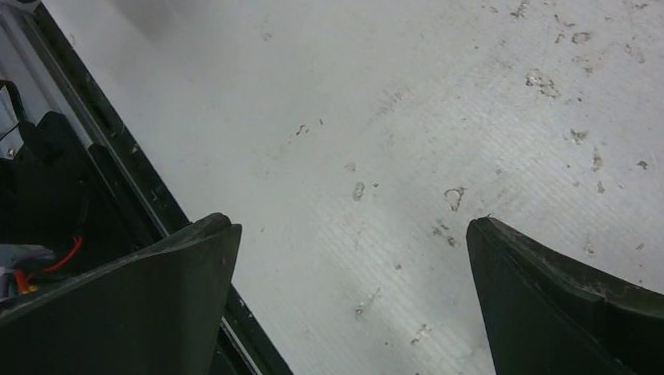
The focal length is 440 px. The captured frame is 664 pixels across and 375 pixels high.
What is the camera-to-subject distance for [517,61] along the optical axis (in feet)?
0.79

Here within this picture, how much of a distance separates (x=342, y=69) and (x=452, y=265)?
0.15 meters

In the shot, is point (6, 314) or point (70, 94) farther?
point (70, 94)

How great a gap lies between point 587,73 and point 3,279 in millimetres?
488

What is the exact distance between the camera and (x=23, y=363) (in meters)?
0.06

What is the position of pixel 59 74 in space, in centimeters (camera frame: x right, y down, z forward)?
(-26.6, -11.1, 43.7)

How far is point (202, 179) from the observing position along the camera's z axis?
331mm

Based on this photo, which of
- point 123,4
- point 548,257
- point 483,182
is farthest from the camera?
point 123,4

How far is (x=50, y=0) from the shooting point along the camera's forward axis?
0.46 meters

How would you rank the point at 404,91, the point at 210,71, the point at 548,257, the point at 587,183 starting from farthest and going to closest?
1. the point at 210,71
2. the point at 404,91
3. the point at 587,183
4. the point at 548,257

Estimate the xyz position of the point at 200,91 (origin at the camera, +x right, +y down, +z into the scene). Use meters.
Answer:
(-0.103, -0.076, 0.346)

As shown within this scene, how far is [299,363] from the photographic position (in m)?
0.27

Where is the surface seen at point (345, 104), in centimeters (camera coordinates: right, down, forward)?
(0.9, -5.5, 28.6)

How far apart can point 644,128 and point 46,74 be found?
0.51 meters

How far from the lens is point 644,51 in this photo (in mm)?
211

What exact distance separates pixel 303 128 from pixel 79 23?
0.29m

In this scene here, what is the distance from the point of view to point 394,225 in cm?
25.8

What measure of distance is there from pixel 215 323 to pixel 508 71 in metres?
0.20

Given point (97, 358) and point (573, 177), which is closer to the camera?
point (97, 358)

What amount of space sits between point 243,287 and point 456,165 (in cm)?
16.2

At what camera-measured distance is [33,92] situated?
444 millimetres

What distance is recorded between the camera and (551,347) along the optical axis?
8.6cm

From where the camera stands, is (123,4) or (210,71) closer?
(210,71)
